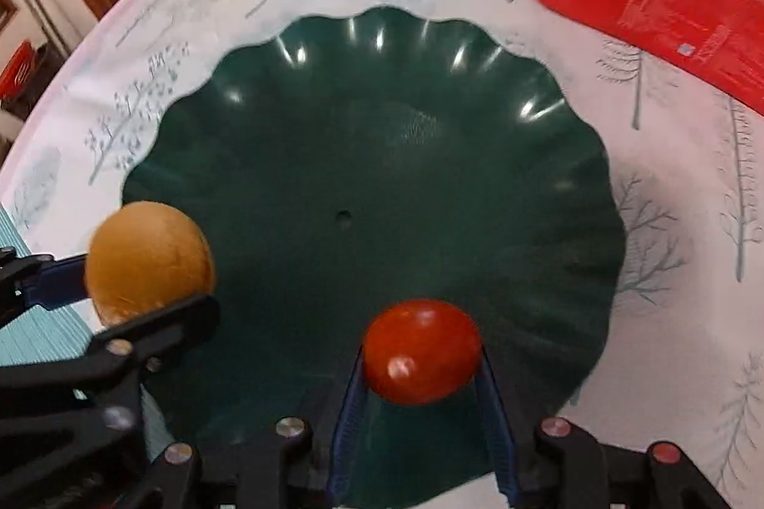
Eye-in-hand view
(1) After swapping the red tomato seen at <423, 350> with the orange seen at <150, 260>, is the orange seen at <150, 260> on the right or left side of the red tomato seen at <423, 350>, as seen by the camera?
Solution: right
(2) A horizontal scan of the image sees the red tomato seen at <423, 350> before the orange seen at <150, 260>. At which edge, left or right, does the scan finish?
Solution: left
